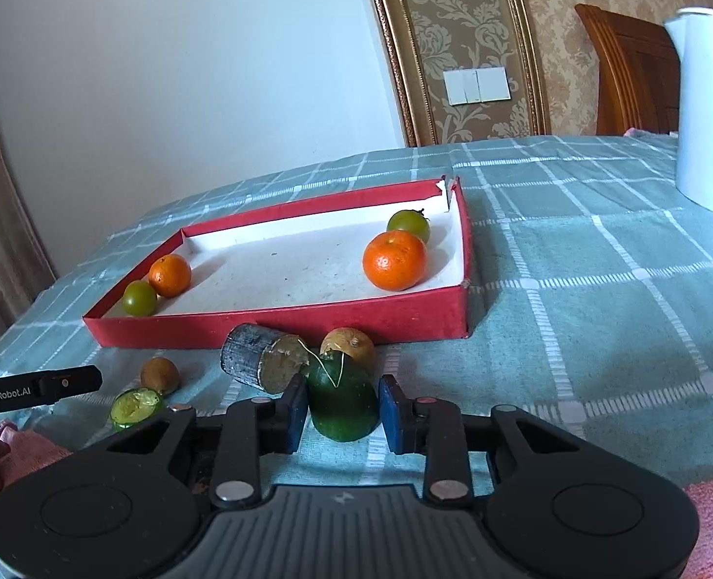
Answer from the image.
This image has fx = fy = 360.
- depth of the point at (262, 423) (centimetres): 9.0
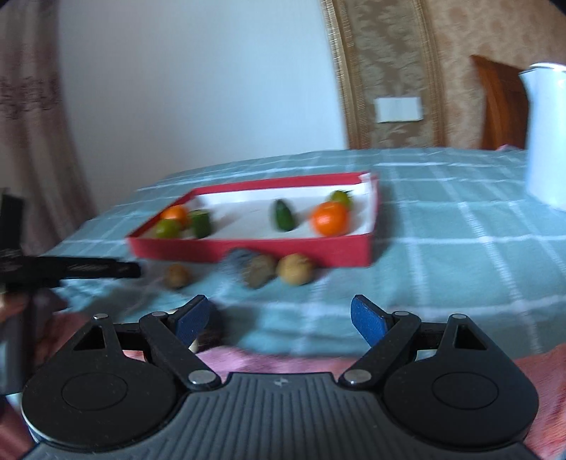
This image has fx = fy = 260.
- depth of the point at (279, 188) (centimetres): 41.8
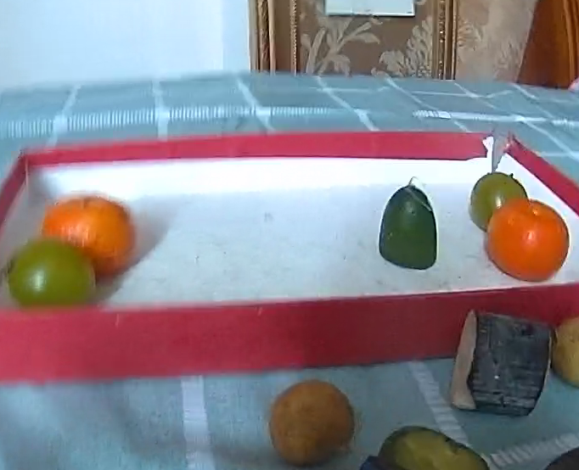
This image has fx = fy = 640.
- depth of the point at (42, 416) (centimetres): 20.1
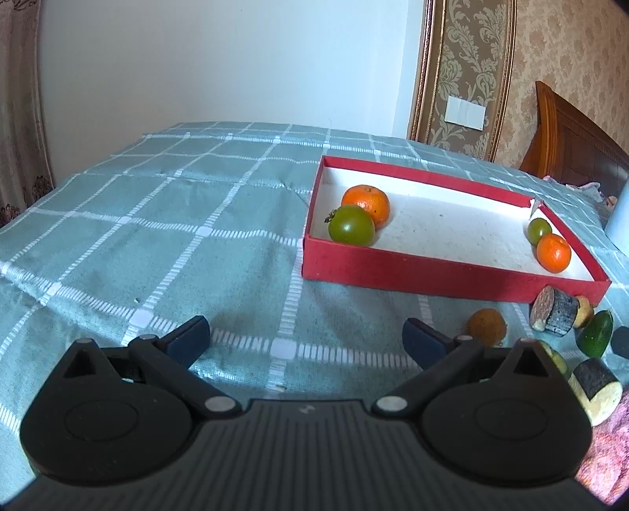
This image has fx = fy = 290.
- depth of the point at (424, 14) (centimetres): 59.8
